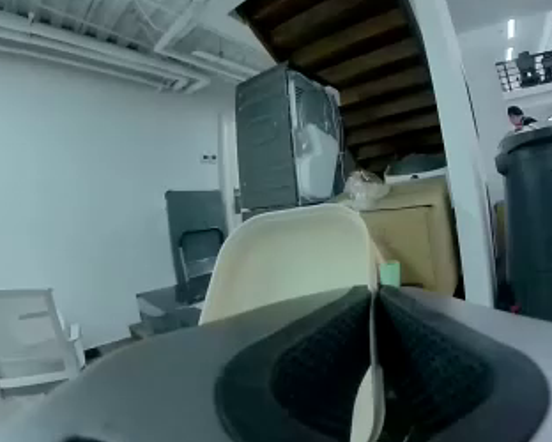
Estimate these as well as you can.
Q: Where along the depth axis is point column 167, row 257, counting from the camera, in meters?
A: Approx. 2.82 m
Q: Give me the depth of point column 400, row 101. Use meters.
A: Approx. 2.01 m
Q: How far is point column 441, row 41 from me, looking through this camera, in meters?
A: Approx. 0.74 m
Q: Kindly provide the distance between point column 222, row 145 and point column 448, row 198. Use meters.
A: Approx. 2.87 m
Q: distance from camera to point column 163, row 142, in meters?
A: Approx. 2.81 m
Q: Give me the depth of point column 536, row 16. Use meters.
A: Approx. 2.39 m
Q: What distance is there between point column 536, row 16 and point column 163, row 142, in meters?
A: Approx. 6.61 m
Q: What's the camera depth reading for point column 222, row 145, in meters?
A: Approx. 3.29 m
